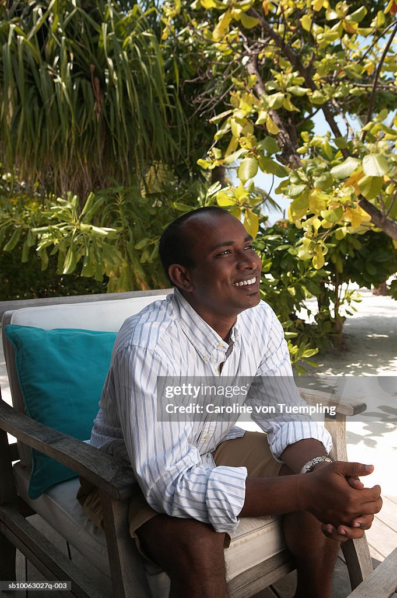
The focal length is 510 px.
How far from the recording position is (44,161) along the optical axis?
11.5 feet

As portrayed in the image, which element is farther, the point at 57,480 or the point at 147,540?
the point at 57,480

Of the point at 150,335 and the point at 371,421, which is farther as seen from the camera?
the point at 371,421

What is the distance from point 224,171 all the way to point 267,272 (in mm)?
1370

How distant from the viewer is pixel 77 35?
3.65 m

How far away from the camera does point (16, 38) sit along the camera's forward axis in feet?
11.1

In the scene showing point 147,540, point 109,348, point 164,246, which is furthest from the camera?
point 109,348

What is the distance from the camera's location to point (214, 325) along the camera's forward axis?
129 centimetres

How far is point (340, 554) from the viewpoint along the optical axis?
1.66m

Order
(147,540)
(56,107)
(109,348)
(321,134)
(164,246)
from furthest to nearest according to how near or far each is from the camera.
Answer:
(56,107)
(321,134)
(109,348)
(164,246)
(147,540)

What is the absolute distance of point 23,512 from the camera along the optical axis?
5.04ft

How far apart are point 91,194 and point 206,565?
213 cm

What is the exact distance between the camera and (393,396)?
11.5 ft

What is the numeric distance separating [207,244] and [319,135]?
1244mm

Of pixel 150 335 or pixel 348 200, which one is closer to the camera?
pixel 150 335

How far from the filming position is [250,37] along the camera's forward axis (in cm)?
404

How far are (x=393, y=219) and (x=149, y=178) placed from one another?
97.1 inches

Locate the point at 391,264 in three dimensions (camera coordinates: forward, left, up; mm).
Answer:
(3900, -1469, 260)

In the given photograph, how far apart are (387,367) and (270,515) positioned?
10.6ft

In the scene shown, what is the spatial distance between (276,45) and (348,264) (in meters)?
1.93

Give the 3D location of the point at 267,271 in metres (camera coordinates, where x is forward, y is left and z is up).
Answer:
(3.40, -0.46, 0.18)

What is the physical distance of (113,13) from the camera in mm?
3490

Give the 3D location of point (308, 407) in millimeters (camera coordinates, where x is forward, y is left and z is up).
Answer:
(1425, -306, -302)
